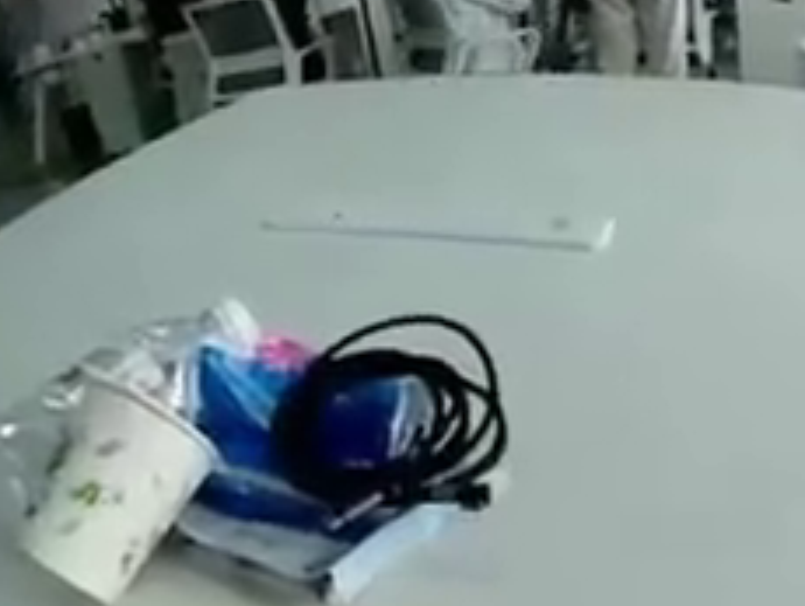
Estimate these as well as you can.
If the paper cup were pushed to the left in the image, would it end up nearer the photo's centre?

no

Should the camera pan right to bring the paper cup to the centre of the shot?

no

